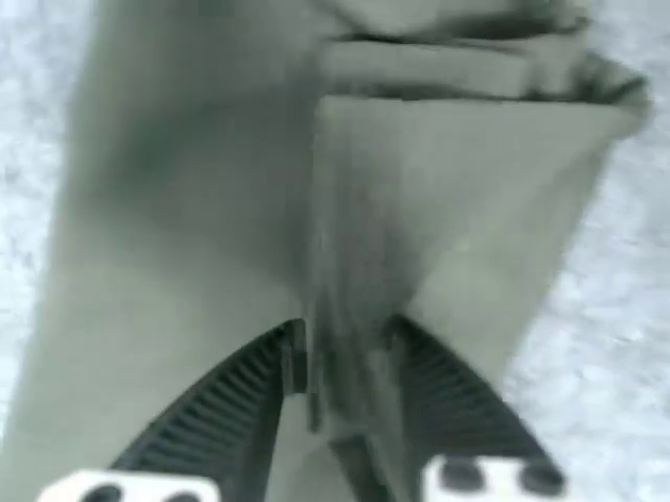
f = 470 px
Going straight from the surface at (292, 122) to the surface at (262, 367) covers 6.8 cm.
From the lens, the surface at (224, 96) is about 13.9 cm away.
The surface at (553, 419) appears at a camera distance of 15.9 cm.
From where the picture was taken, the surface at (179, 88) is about 13.9 cm away.
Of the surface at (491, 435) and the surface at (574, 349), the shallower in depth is the surface at (491, 435).
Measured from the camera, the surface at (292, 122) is 13.4 cm away.
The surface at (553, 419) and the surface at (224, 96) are 14.8 cm apart.
